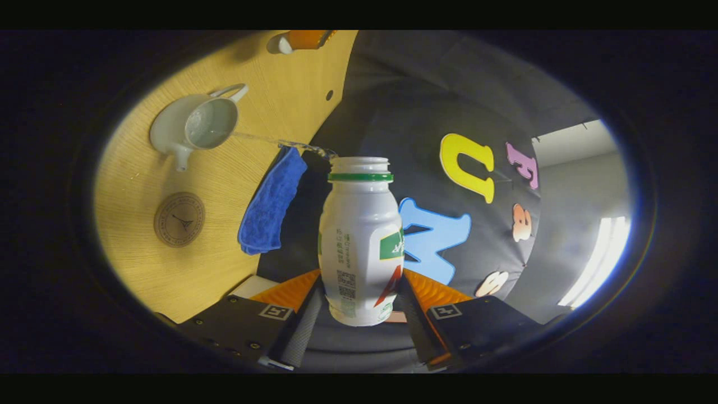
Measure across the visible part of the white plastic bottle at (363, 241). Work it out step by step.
Actual size ≈ 5.2 cm
Edge pixels: (318, 241), (403, 241)
Size in the image = 403 - 318 = 85 px
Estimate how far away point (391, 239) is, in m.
0.105
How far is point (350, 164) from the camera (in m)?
0.098
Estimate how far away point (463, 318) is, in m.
0.063
